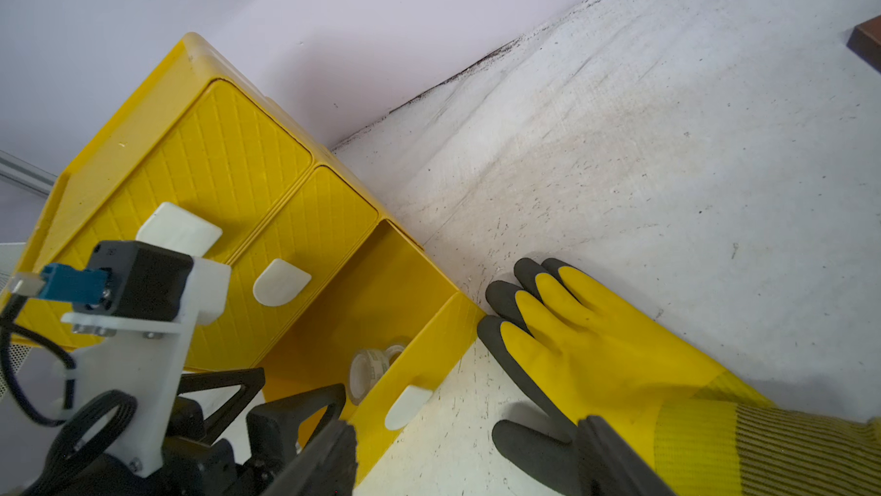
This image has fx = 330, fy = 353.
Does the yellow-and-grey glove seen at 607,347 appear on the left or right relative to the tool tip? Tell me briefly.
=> Right for the yellow-and-grey glove seen at 607,347.
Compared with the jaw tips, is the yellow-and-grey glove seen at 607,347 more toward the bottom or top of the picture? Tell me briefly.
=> The yellow-and-grey glove seen at 607,347 is closer to the top edge than the jaw tips.
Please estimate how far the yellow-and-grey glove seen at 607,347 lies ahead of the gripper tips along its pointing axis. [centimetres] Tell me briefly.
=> Still 10.8 cm.
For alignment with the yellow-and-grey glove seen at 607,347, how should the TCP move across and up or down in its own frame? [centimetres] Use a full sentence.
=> Move the gripper 9.7 cm to the right and 6.6 cm down.
